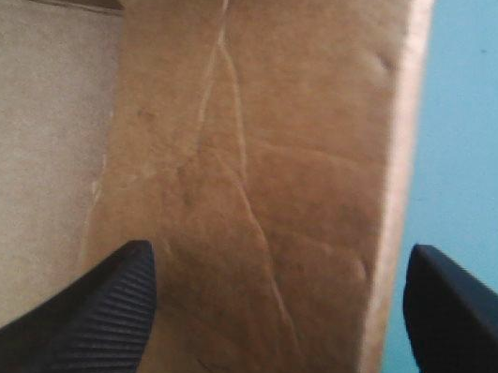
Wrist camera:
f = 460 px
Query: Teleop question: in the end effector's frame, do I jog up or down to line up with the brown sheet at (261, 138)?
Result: up
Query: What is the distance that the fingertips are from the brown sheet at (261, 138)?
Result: approx 3.7 centimetres
